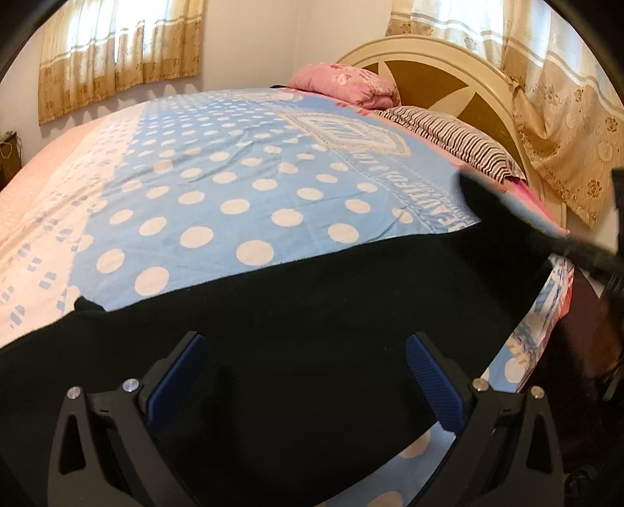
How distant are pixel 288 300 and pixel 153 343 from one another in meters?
0.096

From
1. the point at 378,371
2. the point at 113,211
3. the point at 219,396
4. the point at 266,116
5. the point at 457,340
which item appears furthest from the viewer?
the point at 266,116

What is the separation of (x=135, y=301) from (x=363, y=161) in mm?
394

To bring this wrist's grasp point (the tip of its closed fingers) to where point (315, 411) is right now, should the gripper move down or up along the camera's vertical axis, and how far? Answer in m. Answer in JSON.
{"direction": "down", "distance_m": 0.046}

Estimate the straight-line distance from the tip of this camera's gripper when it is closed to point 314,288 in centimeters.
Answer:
4.7

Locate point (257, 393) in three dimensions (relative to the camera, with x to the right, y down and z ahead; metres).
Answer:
(-0.026, 0.071, 0.117)

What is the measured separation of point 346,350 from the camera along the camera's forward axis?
14.3 cm

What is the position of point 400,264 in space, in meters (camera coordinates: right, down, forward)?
(0.086, -0.002, 0.203)

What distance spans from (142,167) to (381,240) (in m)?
0.360

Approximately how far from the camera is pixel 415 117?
29.18 inches

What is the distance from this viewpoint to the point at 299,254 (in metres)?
0.204

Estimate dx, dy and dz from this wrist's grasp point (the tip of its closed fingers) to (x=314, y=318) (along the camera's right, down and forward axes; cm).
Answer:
(0.7, 0.0, 2.5)

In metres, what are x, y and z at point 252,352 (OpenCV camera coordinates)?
(-0.031, 0.051, 0.133)

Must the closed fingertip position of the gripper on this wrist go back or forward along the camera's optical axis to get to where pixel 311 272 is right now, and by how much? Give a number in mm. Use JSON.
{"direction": "forward", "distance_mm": 50}

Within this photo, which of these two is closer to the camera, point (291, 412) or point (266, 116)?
point (291, 412)

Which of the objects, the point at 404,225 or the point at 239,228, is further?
the point at 404,225

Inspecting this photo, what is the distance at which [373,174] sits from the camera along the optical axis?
0.348 m

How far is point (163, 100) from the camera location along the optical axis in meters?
0.816

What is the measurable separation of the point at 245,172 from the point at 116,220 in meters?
0.177

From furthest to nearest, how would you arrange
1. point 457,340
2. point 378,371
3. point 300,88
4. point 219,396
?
point 300,88 → point 457,340 → point 378,371 → point 219,396

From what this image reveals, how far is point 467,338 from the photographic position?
162 millimetres

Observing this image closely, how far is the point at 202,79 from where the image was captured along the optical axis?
1.459 m

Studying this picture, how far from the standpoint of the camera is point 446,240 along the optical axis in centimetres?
23.8

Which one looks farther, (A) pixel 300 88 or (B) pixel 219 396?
(A) pixel 300 88

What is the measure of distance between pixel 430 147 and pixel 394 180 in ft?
1.329

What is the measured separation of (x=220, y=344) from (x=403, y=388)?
11.9cm

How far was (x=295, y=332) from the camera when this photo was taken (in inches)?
5.78
